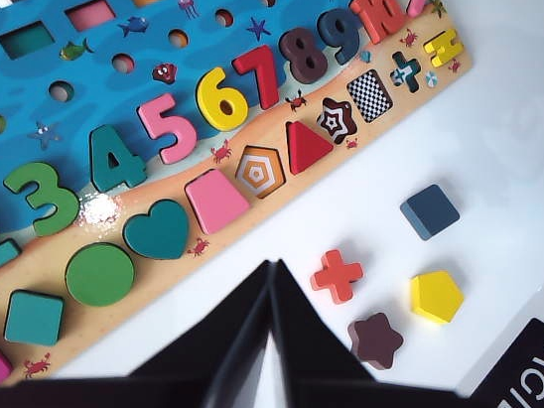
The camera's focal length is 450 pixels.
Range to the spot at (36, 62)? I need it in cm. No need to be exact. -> roughly 26 cm
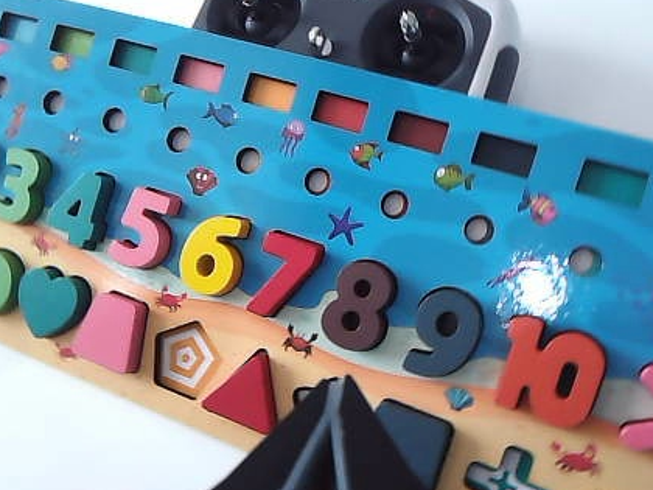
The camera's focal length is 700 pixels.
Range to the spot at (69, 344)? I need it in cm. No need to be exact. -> roughly 36 cm
